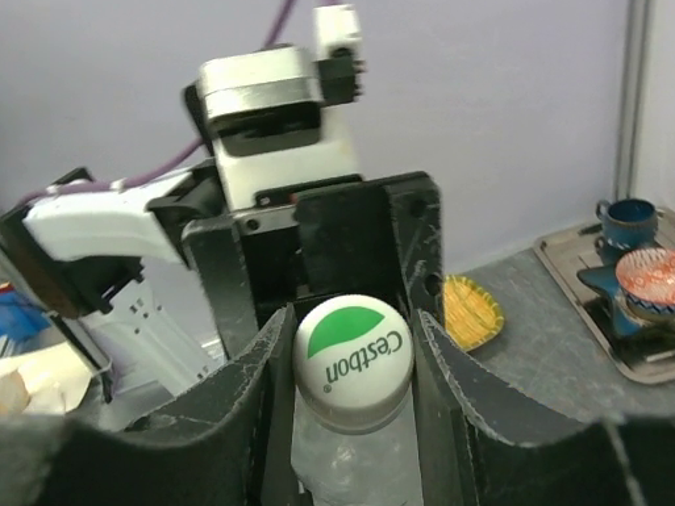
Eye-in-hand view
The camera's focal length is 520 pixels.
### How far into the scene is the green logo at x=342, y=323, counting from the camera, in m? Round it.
0.13 meters

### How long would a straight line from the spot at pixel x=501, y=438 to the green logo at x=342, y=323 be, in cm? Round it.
8 centimeters

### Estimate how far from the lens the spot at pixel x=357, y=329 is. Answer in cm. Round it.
13 centimeters

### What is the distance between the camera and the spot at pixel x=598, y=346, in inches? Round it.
28 inches

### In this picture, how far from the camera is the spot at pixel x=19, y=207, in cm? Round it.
46 centimeters

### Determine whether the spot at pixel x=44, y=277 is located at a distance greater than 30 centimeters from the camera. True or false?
true

